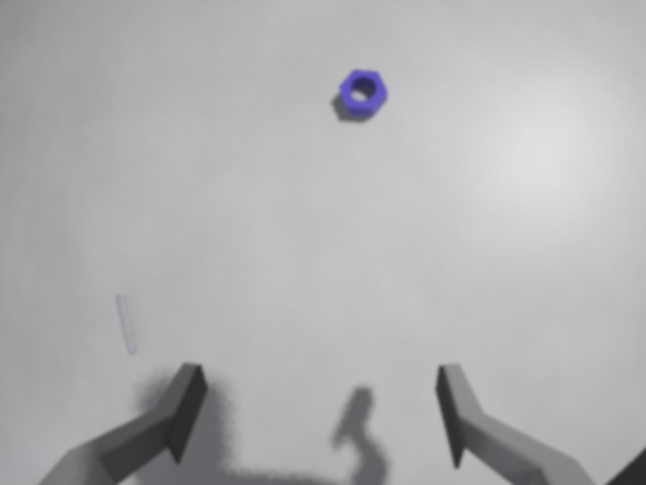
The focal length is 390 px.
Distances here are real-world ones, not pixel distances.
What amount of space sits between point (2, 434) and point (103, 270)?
0.186m

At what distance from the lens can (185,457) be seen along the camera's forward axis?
18.2 cm

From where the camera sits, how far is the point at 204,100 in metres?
0.192

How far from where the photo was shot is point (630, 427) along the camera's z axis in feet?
0.466

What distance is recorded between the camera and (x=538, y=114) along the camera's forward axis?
162mm

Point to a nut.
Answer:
[364,80]

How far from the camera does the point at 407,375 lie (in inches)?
6.52

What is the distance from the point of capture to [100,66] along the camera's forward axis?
20.9cm

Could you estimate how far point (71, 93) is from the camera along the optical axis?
21.2 cm

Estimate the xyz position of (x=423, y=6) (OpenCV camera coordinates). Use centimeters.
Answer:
(4.9, -12.4, 17.6)

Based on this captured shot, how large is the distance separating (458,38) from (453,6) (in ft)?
0.070

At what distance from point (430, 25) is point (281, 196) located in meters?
0.114

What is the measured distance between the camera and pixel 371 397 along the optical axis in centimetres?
16.8

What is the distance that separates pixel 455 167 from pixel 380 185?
35 mm

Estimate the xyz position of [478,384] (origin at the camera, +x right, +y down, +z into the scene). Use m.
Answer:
(0.069, 0.064, 0.160)
